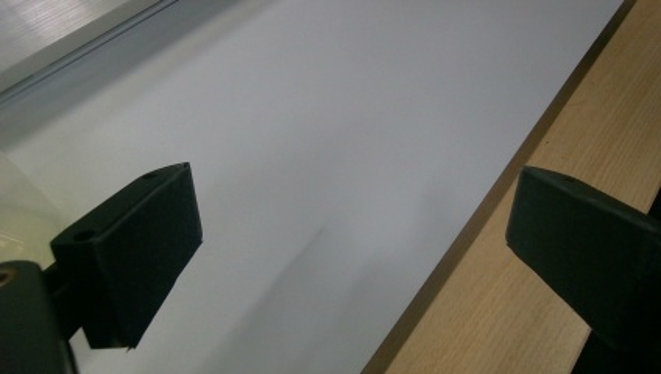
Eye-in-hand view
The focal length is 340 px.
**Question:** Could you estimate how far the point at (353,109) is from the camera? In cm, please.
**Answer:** The z-distance from the camera to the point at (353,109) is 17.8 centimetres.

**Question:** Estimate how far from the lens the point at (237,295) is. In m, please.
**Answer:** The distance from the camera to the point at (237,295) is 0.130 metres.

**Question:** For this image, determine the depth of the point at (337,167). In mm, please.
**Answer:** Seen from the camera, the point at (337,167) lies at a depth of 159 millimetres.

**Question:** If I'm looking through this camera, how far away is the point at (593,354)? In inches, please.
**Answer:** The range from the camera to the point at (593,354) is 4.8 inches.

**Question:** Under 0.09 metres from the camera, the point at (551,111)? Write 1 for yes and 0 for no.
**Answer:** 0

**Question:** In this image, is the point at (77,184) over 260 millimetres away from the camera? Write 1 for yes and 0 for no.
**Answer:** 0

